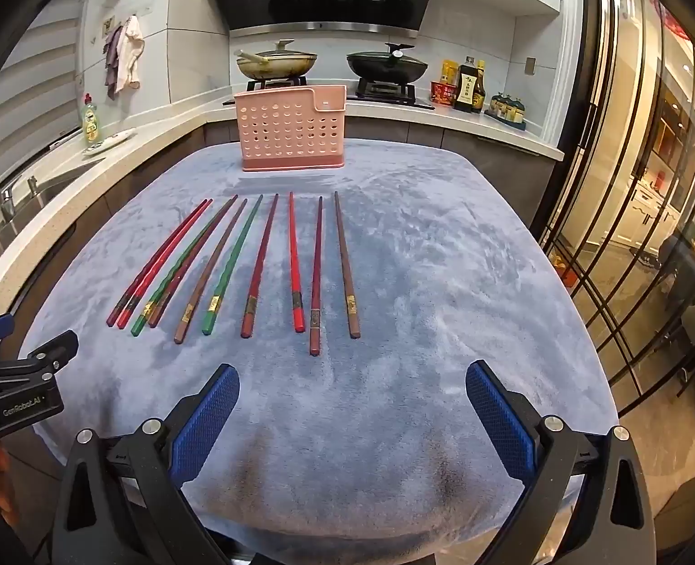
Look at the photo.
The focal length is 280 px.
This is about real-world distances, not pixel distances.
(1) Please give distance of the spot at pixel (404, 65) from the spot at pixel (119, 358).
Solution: It's about 111 cm.
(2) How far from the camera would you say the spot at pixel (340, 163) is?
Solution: Roughly 46 cm.
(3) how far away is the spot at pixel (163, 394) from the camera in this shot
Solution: About 16 cm from the camera.
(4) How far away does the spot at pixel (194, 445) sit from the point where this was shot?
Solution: Maybe 7 cm.
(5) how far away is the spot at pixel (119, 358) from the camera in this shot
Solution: 18 cm or so.
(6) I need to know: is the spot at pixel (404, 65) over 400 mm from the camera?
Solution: yes
